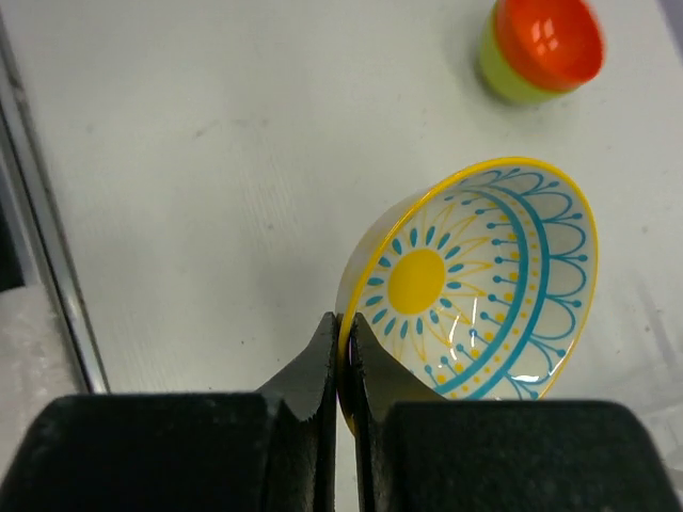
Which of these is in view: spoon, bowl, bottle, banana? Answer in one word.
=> Bowl
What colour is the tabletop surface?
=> White or light grey
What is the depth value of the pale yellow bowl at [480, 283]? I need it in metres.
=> 0.204
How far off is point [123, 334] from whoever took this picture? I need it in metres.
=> 0.305
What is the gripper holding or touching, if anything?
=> The gripper is holding the rim of a patterned bowl.
